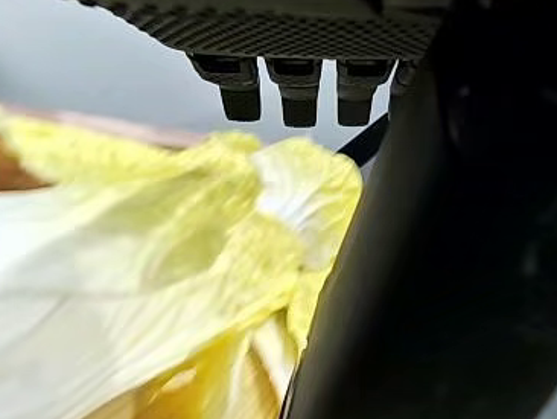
Operator: How far away from the viewer does the spot at pixel (166, 256) sit? Answer in centimetres. Just the number.
Robot: 18
Operator: Which is farther from the spot the photo was taken from, the spot at pixel (303, 392) or the spot at pixel (140, 303)?
Robot: spot at pixel (140, 303)
Operator: the depth at the spot at pixel (490, 2)? Answer in centimetres. Just the number.
Robot: 4
Operator: Range to the spot at pixel (155, 17)? Answer in centimetres. Just the number.
Robot: 8
Operator: How far is the spot at pixel (194, 0) from me, looking through this camera? Answer in centimetres. Just the number.
Robot: 7
Operator: Depth reading at the spot at pixel (218, 47)? Answer in centimetres. Just the number.
Robot: 9
Operator: How far is the spot at pixel (140, 303) away from the spot at pixel (166, 256)? Answer in centimetres. Just the number.
Robot: 2
